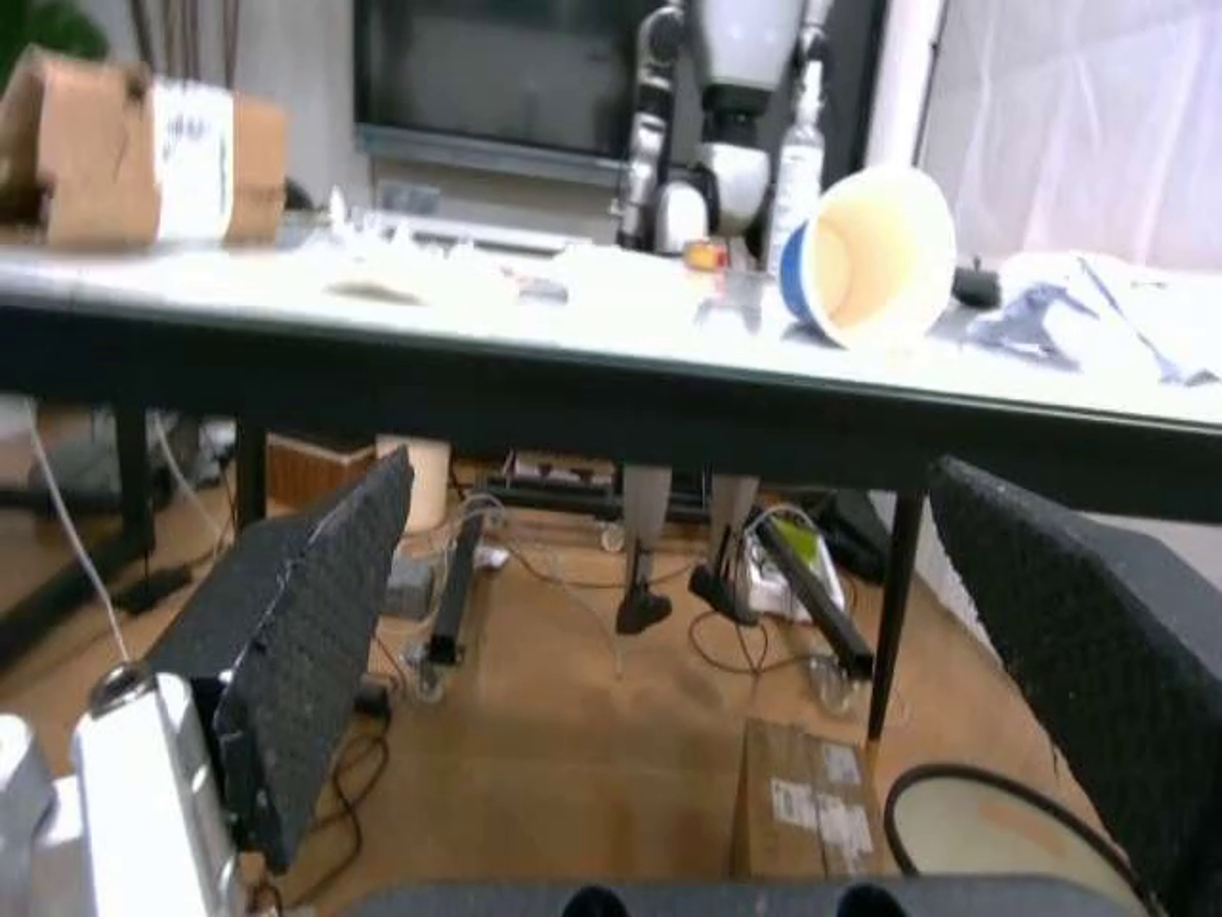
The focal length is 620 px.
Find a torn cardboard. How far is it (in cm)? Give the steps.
Location: (808, 822)
Opposite edges: (737, 799), (873, 799)
Span in pixels = 873 - 737 = 136 px
Physical span ≈ 21.5 cm
Distance = focal length × physical span / span in pixels = 620 × 21.5 / 136 = 98.0 cm
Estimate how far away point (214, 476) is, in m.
2.162
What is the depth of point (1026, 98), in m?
1.684
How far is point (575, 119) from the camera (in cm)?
238.1
